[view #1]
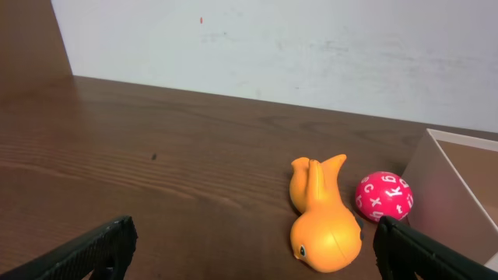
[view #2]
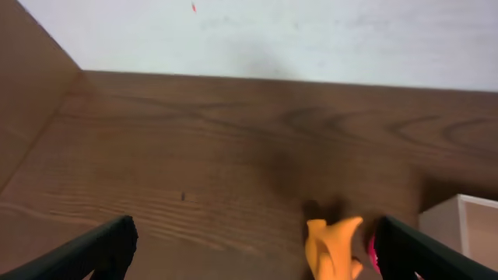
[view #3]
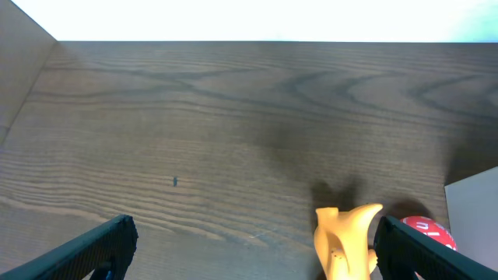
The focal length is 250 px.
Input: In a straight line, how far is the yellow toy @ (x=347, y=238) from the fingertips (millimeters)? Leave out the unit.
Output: 215
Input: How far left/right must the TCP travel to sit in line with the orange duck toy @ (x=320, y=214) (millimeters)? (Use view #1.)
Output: right: 71
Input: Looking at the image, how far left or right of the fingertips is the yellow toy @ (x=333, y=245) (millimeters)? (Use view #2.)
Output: right: 105
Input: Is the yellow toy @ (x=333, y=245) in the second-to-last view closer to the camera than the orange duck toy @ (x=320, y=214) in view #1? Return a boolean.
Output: false
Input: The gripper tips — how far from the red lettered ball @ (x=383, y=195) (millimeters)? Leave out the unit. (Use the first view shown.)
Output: 265
